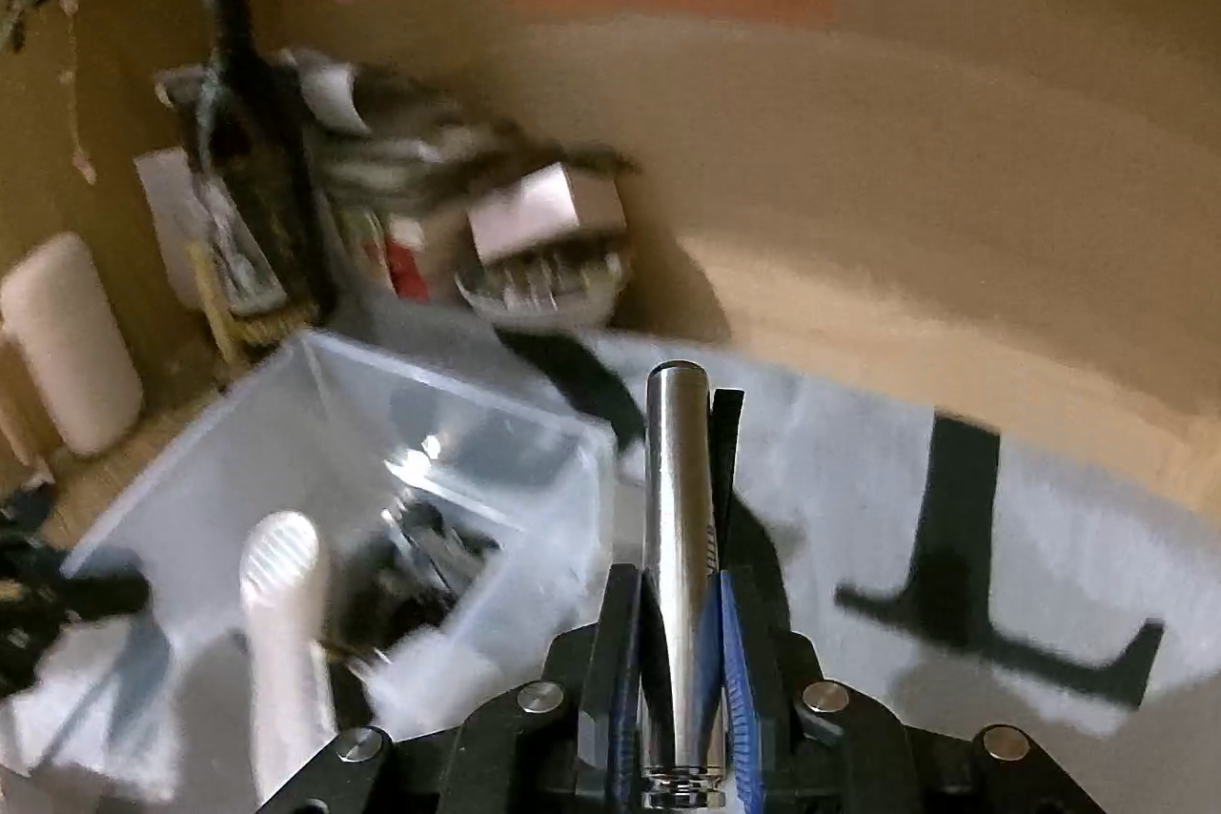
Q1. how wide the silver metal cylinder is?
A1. 0.5 inches

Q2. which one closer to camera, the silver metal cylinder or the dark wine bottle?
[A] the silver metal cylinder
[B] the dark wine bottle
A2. [A] the silver metal cylinder

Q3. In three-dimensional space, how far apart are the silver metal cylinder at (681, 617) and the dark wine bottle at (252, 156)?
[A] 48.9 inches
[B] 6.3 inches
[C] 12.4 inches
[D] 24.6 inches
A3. [C] 12.4 inches

